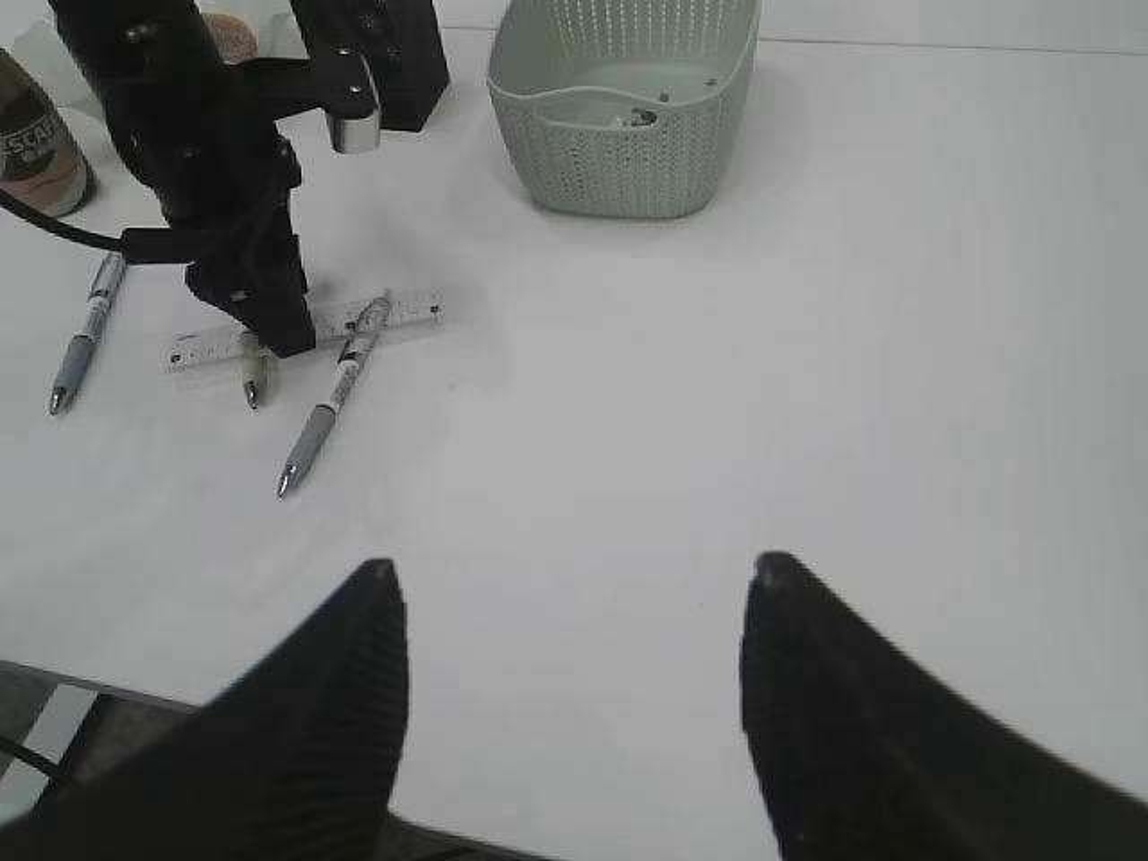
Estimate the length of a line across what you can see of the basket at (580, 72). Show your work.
Physical size ≈ 14.4 cm
Edge pixels: (495, 109), (741, 109)
Size in the image = 741 − 495 = 246 px
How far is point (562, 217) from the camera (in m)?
0.58
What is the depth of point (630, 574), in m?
0.41
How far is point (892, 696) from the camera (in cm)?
8.2
